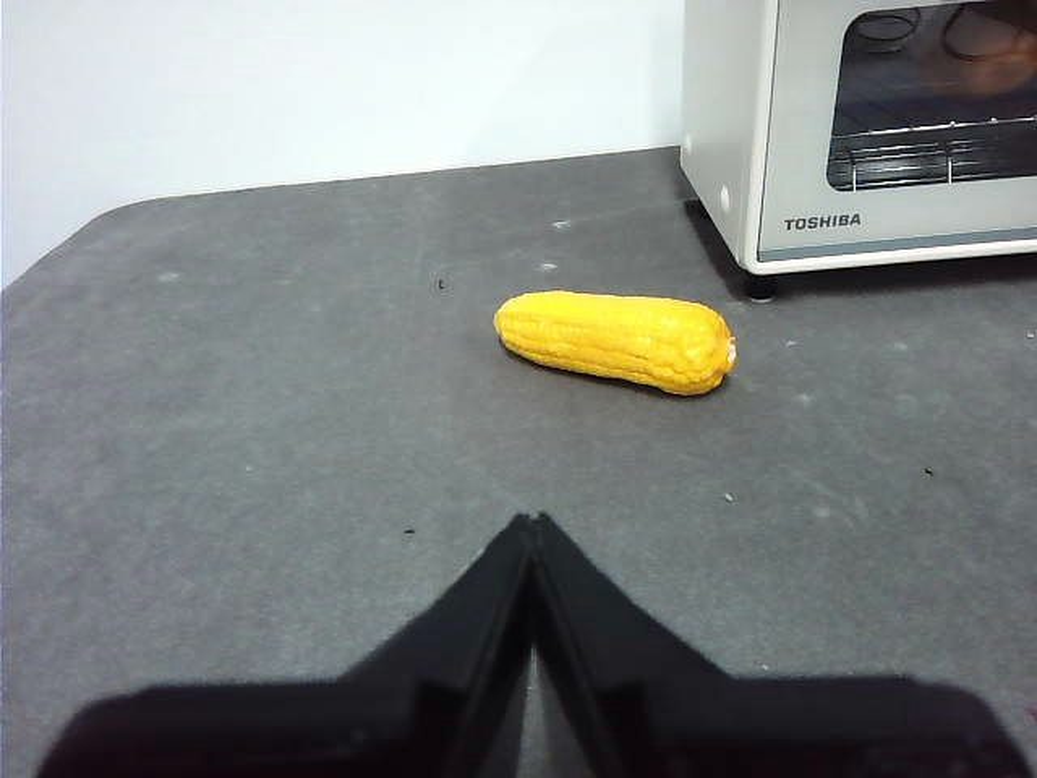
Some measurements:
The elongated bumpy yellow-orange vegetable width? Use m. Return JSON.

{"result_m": 0.041}

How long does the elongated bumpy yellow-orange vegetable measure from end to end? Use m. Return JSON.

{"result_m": 0.132}

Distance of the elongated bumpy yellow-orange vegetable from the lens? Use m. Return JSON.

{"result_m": 0.348}

